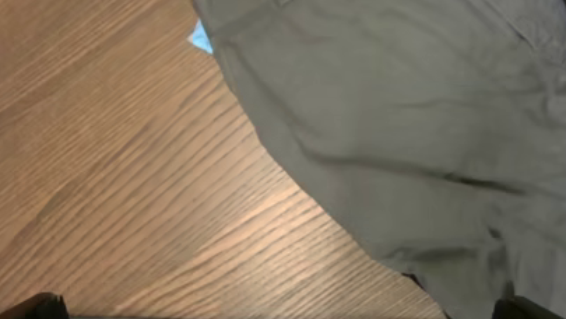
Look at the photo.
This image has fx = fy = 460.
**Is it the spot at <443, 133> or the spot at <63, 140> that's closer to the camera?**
spot at <443, 133>

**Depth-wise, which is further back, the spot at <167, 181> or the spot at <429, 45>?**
spot at <167, 181>

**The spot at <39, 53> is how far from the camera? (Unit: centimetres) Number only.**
42.6

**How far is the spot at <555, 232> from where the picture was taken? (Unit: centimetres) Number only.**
32.5

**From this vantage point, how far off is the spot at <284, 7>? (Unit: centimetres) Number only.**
35.7

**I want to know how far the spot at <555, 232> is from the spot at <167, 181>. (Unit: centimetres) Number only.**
31.0

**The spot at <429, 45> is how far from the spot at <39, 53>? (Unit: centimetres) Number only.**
35.4

